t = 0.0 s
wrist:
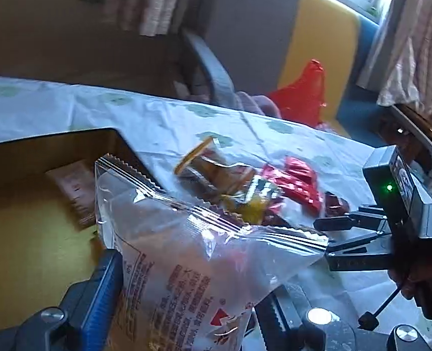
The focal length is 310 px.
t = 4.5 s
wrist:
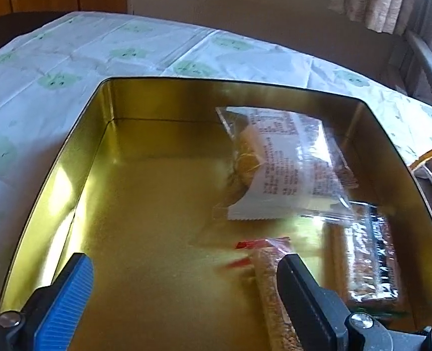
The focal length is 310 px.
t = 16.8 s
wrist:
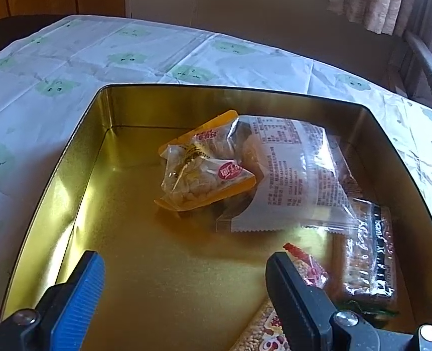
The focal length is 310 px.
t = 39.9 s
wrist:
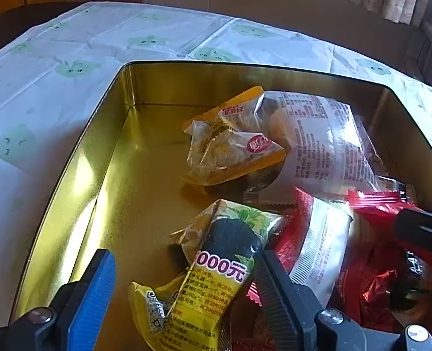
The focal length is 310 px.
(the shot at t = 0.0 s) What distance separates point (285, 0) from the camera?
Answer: Approx. 112.2 cm.
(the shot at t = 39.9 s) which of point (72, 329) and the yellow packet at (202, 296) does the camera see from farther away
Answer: The yellow packet at (202, 296).
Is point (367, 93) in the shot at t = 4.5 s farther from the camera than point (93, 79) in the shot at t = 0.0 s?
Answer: No.
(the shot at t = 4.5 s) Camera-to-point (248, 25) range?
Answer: Approx. 137.5 cm.
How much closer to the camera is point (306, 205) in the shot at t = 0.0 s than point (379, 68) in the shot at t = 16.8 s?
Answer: 74.7 cm.
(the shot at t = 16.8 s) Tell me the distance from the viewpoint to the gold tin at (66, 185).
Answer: Approx. 21.2 cm.
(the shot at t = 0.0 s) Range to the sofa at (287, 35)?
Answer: Approx. 119.4 cm.
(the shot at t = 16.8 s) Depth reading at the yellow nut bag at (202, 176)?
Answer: Approx. 22.3 cm.
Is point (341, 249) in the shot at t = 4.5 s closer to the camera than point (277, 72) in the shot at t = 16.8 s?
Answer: Yes.
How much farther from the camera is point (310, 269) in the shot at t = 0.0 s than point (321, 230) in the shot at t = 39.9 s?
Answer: 19.8 cm.
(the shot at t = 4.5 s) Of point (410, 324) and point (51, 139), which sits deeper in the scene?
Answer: Point (51, 139).
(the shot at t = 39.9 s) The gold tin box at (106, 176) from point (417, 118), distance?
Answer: Approx. 38.6 cm.
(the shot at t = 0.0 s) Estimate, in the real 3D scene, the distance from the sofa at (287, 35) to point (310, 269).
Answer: Approx. 110.8 cm.
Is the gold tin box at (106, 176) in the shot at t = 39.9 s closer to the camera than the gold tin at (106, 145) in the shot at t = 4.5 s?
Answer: Yes.
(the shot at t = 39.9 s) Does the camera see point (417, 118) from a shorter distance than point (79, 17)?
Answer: Yes.
